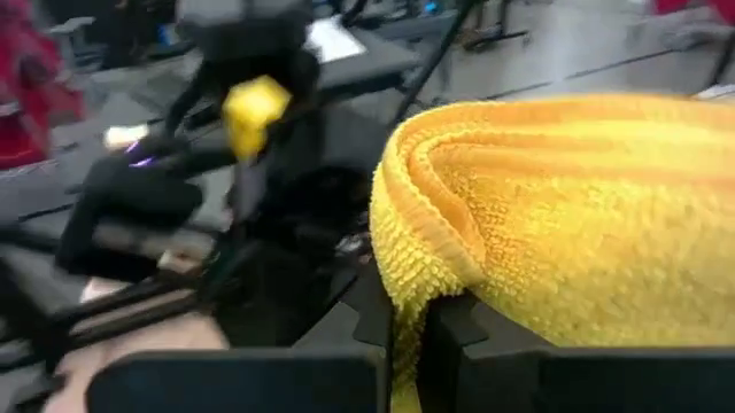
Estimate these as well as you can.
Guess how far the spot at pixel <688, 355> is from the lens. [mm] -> Looks like 34 millimetres.
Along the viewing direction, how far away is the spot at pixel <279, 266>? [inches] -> About 6.3 inches.
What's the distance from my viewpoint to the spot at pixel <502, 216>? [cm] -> 9.8 centimetres or so.
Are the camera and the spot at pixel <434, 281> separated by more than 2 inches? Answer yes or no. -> Yes.
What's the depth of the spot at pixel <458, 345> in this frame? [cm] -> 6.0 centimetres, roughly.
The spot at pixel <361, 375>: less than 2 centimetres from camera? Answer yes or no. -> No.
